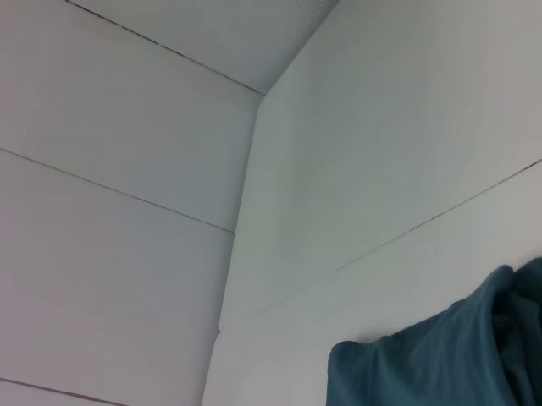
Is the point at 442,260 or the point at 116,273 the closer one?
the point at 442,260

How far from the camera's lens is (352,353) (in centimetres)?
49.9

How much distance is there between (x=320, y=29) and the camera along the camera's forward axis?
105.0cm

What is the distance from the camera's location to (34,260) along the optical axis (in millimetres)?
898

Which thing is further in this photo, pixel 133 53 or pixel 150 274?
pixel 133 53

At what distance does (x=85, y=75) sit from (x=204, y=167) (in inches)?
12.19

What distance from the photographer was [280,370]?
0.69 metres

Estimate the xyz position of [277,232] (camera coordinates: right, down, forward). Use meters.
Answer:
(0.002, 0.046, 0.872)

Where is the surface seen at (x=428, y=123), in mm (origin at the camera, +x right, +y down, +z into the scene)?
(171, -92, 581)

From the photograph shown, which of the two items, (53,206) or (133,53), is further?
(133,53)

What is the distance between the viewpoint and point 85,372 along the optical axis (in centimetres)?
86.4

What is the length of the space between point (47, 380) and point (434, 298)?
2.157 feet

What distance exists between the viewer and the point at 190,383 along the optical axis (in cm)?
93.3

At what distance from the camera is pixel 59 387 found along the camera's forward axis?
838 millimetres

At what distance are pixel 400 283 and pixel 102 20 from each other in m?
0.95

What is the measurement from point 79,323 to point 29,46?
1.886 feet

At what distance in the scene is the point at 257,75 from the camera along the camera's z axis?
123.0 cm
